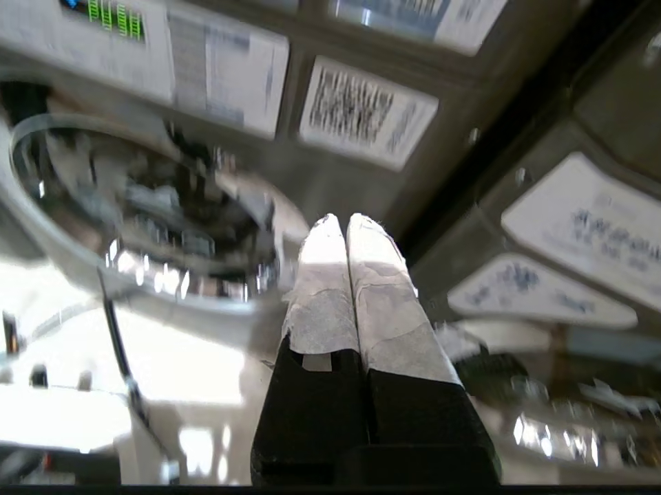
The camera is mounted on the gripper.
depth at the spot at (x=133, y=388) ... 106.7 cm
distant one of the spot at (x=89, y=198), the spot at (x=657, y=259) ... The spot at (x=89, y=198)
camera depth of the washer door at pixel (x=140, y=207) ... 64.1 cm
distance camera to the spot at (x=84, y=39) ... 36.0 cm
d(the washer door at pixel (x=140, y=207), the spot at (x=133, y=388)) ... 62.1 cm
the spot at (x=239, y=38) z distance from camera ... 32.3 cm
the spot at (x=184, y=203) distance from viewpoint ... 59.3 cm
